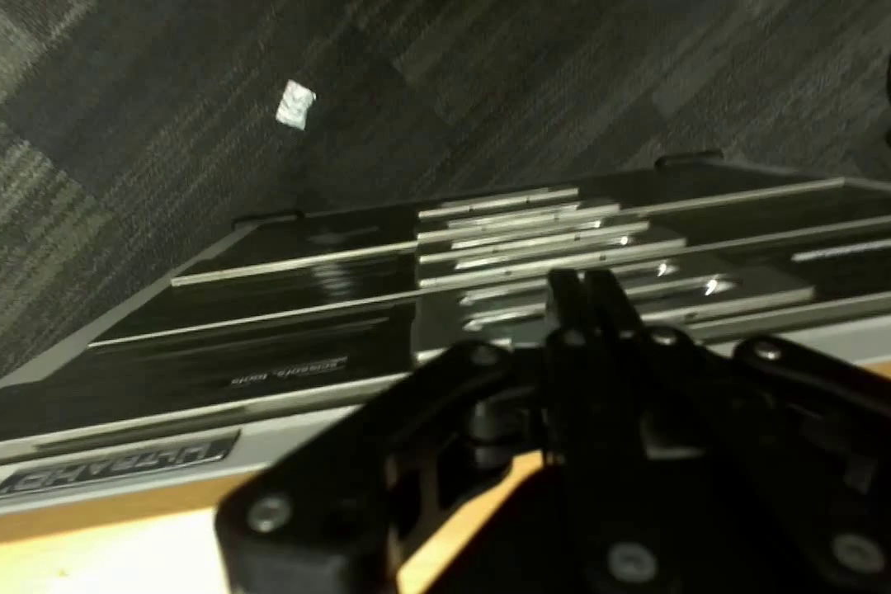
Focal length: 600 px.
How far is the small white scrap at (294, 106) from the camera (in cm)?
98.0
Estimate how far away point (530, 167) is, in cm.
105.3
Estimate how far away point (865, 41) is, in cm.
105.7
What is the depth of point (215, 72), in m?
0.95
